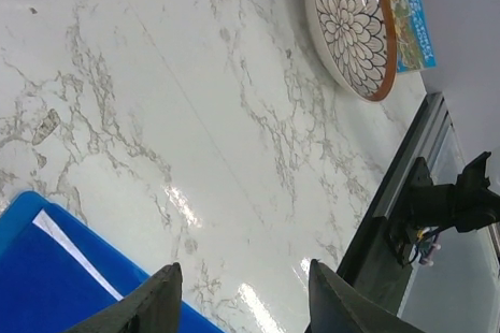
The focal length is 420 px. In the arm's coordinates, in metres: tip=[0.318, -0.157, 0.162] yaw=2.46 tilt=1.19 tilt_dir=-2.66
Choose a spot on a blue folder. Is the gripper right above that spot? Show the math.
Blue folder: at (18, 290)
Where the gripper would land: (69, 275)
Error right in the picture ≈ -0.029 m
Error up in the picture ≈ -0.009 m
Picture right, in the arm's axes = (cos(yaw), sin(yaw)) = (cos(2.46), sin(2.46)) = (-0.777, 0.630)
Picture up, in the arm's axes = (-sin(yaw), cos(yaw)) = (-0.630, -0.777)
Move = error right × picture right + error up × picture up = -0.029 × (-0.777, 0.630) + (-0.009) × (-0.630, -0.777) = (0.028, -0.011) m
Goal = tip + move = (0.318, -0.157) + (0.028, -0.011) = (0.346, -0.168) m
Distance to move = √(0.028² + (-0.011)²) = 0.030 m
Lined up (within 0.02 m)? 0.030 ≥ 0.02, so no
